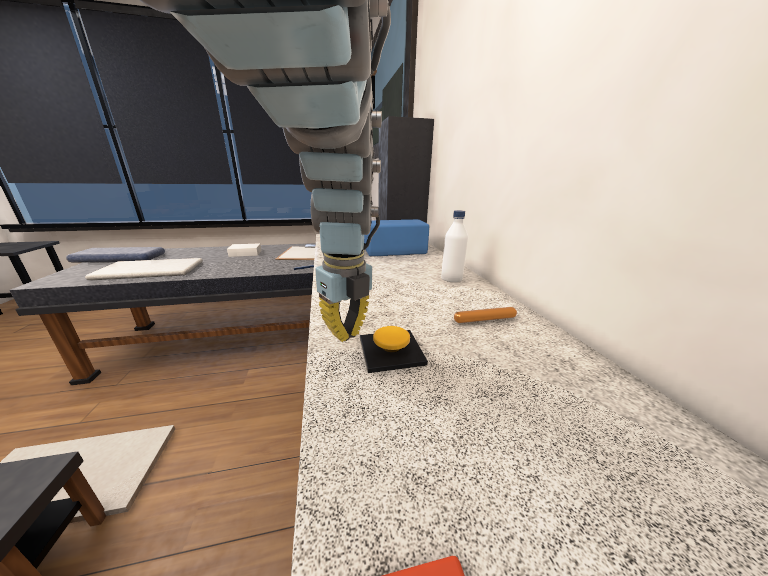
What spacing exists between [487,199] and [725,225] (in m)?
0.56

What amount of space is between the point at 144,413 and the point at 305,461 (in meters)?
1.74

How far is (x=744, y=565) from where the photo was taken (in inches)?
9.60

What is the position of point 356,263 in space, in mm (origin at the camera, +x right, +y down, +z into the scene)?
(-42, -37, 415)

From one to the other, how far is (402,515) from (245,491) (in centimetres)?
120.5

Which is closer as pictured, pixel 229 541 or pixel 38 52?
pixel 229 541

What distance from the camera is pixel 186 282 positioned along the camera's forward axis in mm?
1557

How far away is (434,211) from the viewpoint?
1284 millimetres

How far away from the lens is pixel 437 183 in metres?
1.23

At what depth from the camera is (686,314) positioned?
0.40 meters

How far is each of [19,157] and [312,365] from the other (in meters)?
4.02

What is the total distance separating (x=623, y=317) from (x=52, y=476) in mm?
1608

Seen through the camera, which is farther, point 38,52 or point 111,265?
point 38,52

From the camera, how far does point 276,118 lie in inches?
8.17

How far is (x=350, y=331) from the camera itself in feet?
1.61

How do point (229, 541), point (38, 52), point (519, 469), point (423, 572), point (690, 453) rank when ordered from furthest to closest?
point (38, 52) > point (229, 541) > point (690, 453) > point (519, 469) > point (423, 572)

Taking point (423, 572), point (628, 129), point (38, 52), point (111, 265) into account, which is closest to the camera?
point (423, 572)

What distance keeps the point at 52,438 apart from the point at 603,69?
2472 millimetres

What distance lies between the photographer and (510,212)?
0.76 metres

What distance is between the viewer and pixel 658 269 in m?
0.43

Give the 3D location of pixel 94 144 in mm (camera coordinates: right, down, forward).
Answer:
(-2735, -1356, 2577)

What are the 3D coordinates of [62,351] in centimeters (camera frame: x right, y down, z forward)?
(-188.7, 37.3, 160.1)

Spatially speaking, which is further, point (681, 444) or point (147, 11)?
point (147, 11)
